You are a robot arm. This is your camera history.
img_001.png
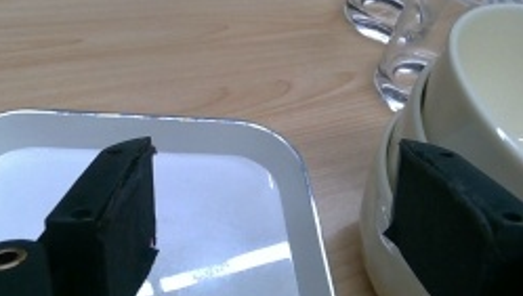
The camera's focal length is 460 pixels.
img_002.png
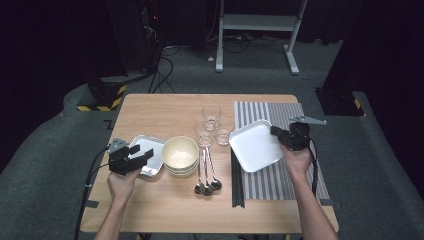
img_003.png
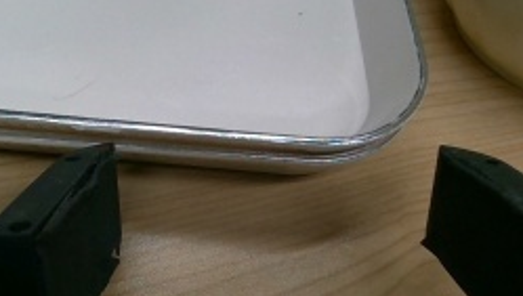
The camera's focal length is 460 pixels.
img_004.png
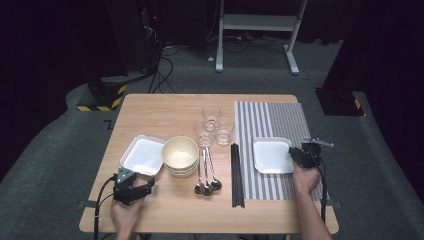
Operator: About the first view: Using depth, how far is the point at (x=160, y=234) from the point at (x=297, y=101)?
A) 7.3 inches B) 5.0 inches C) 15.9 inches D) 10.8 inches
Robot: B)
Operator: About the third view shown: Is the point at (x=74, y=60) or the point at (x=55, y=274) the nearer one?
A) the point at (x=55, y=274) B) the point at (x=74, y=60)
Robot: A)
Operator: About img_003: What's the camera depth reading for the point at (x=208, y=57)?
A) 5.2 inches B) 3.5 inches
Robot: A)
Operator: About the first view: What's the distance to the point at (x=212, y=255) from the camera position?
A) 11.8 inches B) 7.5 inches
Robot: B)
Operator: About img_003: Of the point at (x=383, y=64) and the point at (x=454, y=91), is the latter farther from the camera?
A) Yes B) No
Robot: A)
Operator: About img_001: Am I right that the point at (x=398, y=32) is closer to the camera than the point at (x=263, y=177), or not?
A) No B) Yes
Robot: A)
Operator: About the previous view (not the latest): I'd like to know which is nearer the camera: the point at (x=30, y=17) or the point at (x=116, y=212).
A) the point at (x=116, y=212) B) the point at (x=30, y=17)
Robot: A)
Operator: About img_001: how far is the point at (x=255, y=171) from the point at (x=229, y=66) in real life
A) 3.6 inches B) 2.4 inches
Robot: A)
